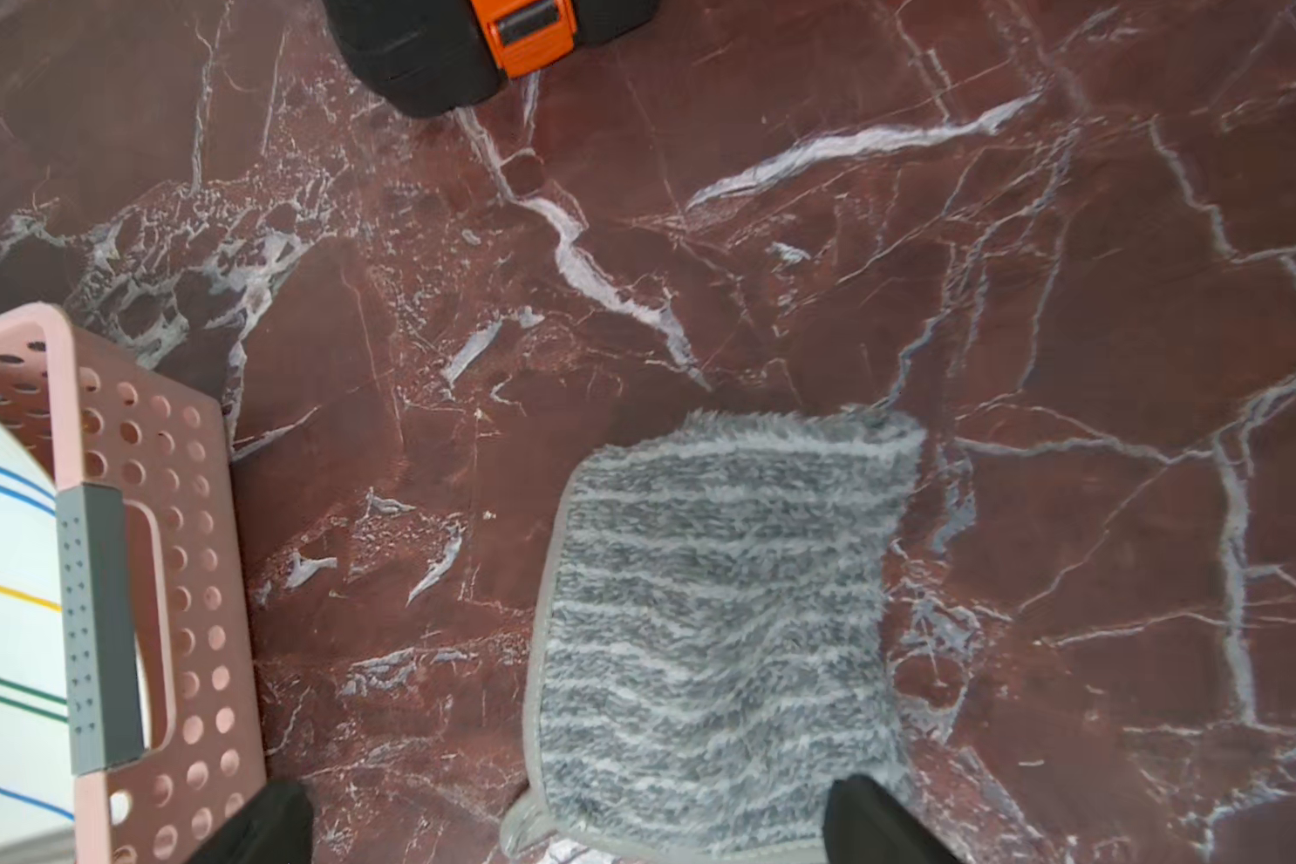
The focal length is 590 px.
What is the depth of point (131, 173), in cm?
31.5
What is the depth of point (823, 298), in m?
0.23
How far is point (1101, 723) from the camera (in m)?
0.19
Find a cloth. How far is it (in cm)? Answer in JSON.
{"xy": [722, 634], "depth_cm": 17.0}
